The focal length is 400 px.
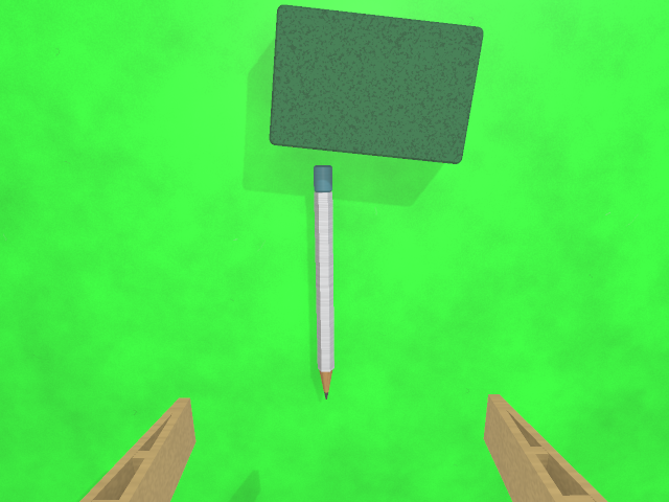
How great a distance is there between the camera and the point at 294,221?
0.787 ft

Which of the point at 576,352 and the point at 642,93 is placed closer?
the point at 642,93

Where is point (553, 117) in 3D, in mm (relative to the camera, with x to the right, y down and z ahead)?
(123, -75, 227)

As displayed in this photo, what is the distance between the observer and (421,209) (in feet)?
0.783

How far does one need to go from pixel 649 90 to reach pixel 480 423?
0.734 ft

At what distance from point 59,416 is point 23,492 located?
70 millimetres

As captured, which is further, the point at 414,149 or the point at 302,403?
the point at 302,403

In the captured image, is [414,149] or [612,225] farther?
[612,225]

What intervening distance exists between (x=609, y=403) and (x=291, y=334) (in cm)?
21.7

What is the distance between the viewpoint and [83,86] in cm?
22.2

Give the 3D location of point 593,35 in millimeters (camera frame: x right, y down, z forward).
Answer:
(138, -116, 217)

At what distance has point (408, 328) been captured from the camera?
257mm

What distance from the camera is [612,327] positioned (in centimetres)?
25.7

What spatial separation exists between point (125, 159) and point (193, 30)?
8.0cm

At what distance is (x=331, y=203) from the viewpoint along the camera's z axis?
0.759 ft

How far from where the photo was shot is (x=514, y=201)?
23.8 cm

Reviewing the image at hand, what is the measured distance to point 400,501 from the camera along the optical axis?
28.8 centimetres
